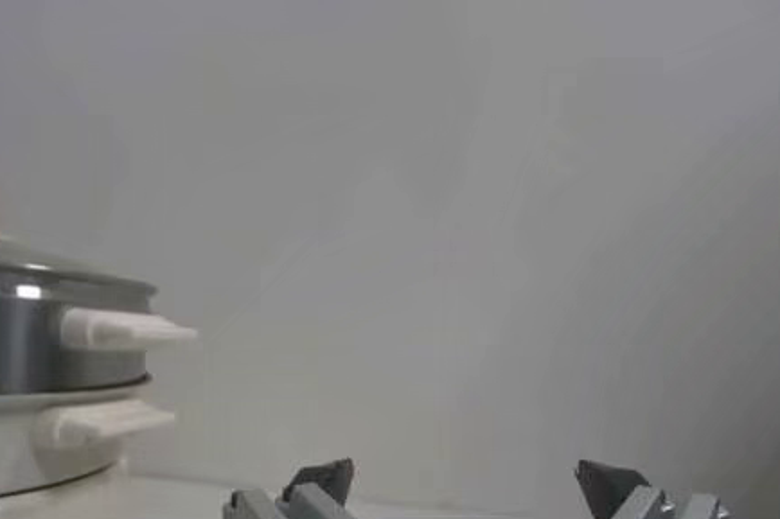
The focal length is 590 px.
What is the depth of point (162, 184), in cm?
70.1
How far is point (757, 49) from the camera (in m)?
0.694
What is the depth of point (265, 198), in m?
0.701
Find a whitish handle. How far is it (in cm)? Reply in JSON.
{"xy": [96, 422], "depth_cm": 35.0}
